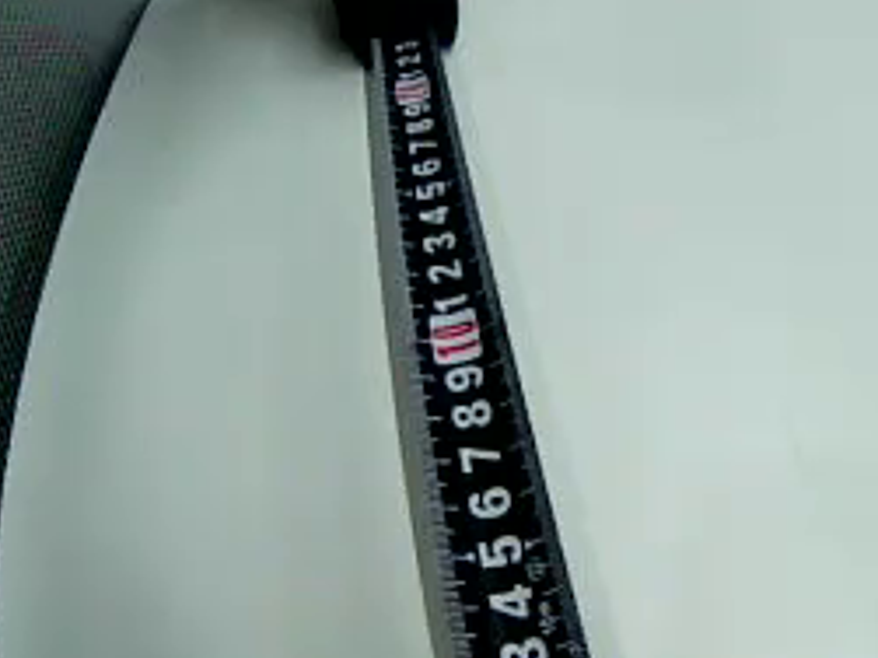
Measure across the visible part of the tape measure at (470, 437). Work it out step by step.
Real size ≈ 2.6 cm
Endpoints: (406, 454), (525, 423)
Size in pixels = sqrt((525 - 406)^2 + (454 - 423)^2) = 123 px
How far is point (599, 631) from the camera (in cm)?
13.6
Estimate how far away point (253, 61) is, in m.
0.255
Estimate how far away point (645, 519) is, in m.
0.148
